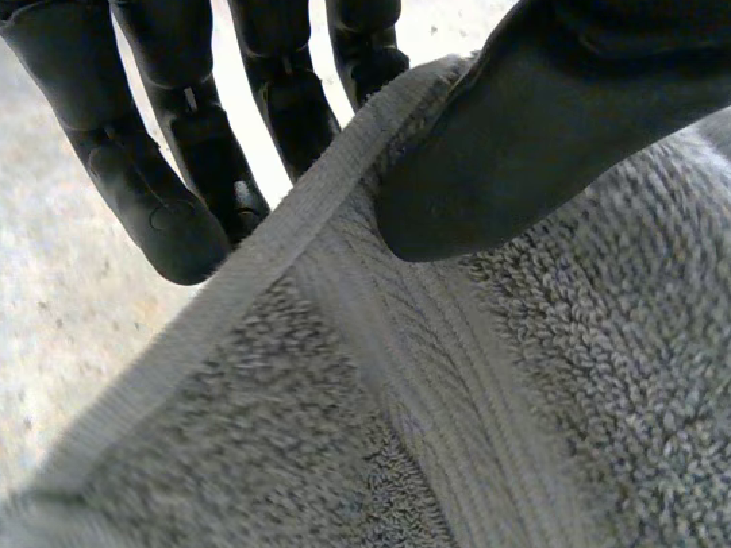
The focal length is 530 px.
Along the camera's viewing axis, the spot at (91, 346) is 0.60 metres out.
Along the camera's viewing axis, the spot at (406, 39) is 0.89 metres out.
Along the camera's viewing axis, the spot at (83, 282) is 0.64 metres out.
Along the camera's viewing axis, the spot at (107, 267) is 0.65 metres out.
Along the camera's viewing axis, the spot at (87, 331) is 0.61 metres out.
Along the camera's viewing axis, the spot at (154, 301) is 0.63 metres out.
